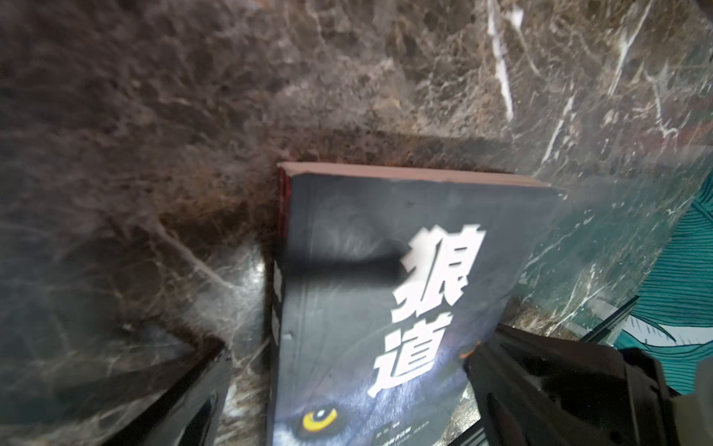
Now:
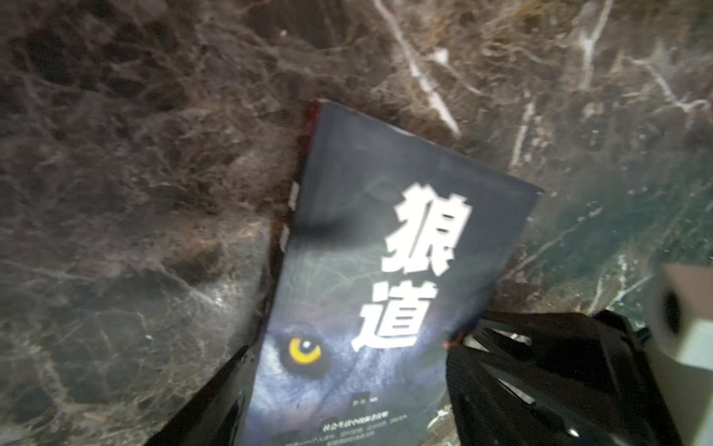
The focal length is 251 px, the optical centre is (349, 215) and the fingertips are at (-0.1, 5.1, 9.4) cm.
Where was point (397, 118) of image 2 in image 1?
[463, 80]
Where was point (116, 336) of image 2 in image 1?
[78, 323]
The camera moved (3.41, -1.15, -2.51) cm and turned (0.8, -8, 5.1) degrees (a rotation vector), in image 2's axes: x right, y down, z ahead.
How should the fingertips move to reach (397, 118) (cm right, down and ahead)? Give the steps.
Same point in image 1: (463, 80)
Lens distortion: small
Without the rotation = (463, 80) rotated by (-0.8, 8, -5.1) degrees = (494, 63)
Parallax in x = 494 − 397 = 97 px
Pixels from centre = 494 − 349 = 145 px
Depth = (focal length × move right − pixels from centre × move ahead) ÷ parallax = (251 × 3.41 − 145 × (-2.51)) ÷ 97 = (855.91 − (-363.95)) ÷ 97 = 1219.86 ÷ 97 = 12.6 cm
Right of the camera ≈ 2.4 cm
Down from the camera ≈ -4.6 cm
Offset = (right, down, depth) − fingertips = (2.4, -4.6, 12.6) − (-0.1, 5.1, 9.4) = (2.5, -9.7, 3.2) cm
Is that point where the fingertips would close? no
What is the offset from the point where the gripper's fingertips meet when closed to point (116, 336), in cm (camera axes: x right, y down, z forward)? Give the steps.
Same point in image 1: (78, 323)
Lens distortion: small
Without the rotation = (78, 323) rotated by (-0.8, 8, -5.1) degrees = (152, 333)
Parallax in x = 152 − 116 = 36 px
Pixels from centre = 152 − 349 = -197 px
Depth = (focal length × move right − pixels from centre × move ahead) ÷ parallax = (251 × 3.41 − (-197) × (-2.51)) ÷ 36 = (855.91 − 494.47) ÷ 36 = 361.44 ÷ 36 = 10.0 cm
Right of the camera ≈ -9.3 cm
Down from the camera ≈ 4.6 cm
Offset = (right, down, depth) − fingertips = (-9.3, 4.6, 10.0) − (-0.1, 5.1, 9.4) = (-9.2, -0.5, 0.6) cm
Is that point where the fingertips would close? no
